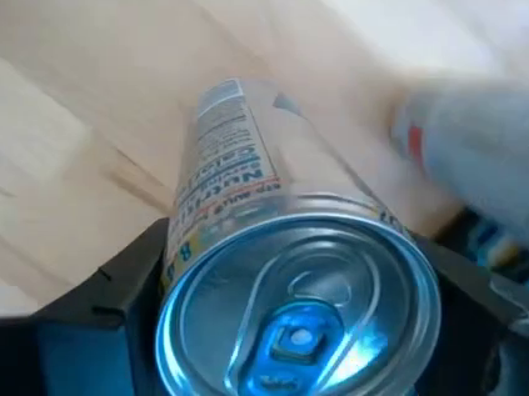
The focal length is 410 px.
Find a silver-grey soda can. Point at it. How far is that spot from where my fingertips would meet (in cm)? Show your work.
Where the fingertips would meet: pixel (295, 239), depth ~ 10.9 cm
Silver-grey soda can: pixel (300, 315), depth ~ 7.2 cm
Forward = object depth - fingertip depth = 7.2 - 10.9 = -3.7 cm
Right of the fingertips ~ -0.3 cm
Down from the fingertips ~ 0.7 cm
Straight-line distance = sqrt(forward**2 + right**2 + down**2) = sqrt((-3.7)**2 + (-0.3)**2 + 0.7**2) = 3.8 cm
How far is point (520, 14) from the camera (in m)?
0.230
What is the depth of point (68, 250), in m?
0.262
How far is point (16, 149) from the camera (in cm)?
24.3
